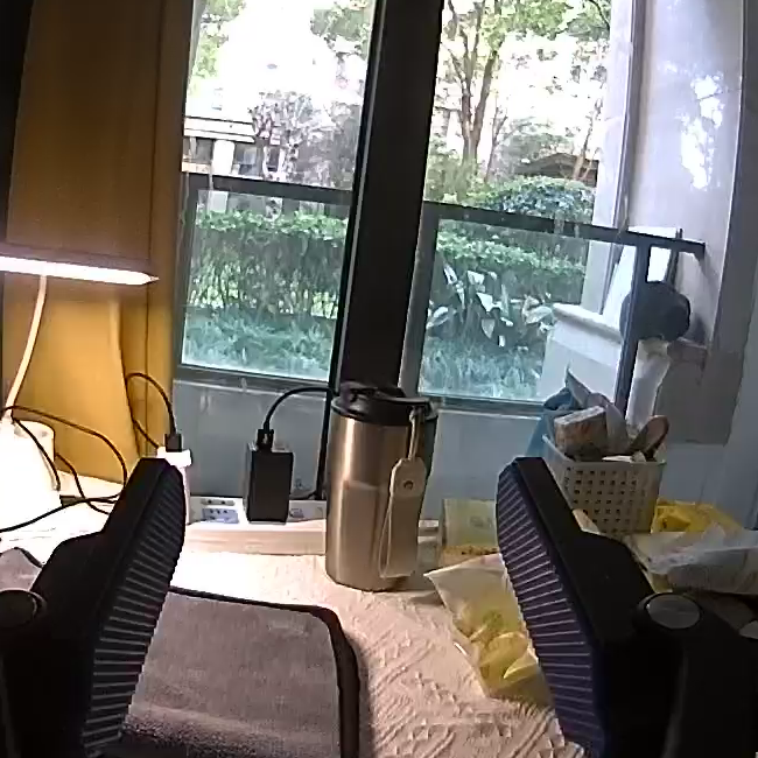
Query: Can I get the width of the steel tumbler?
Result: Roughly 8 cm.
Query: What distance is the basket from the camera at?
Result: Roughly 59 cm.
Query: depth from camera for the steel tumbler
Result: Roughly 55 cm.
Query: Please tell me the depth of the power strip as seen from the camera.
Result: Roughly 63 cm.
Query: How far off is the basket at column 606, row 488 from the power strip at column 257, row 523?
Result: Roughly 32 cm.
